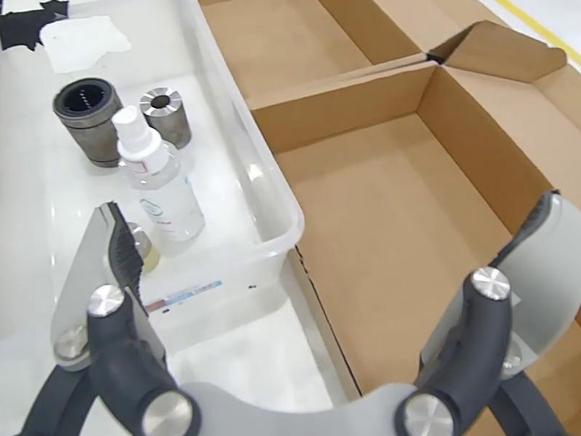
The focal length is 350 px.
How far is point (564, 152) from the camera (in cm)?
35.2
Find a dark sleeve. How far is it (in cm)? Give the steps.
Position in the image: (82, 122)
Edge pixels: (73, 139), (122, 103)
Size in the image = sqrt((122 - 73)**2 + (139 - 103)**2) = 61 px
Physical size ~ 5.2 cm
Depth = focal length * physical size / size in the image = 350 * 5.2 / 61 = 29.8 cm
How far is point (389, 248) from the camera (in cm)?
31.7
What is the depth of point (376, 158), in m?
0.373
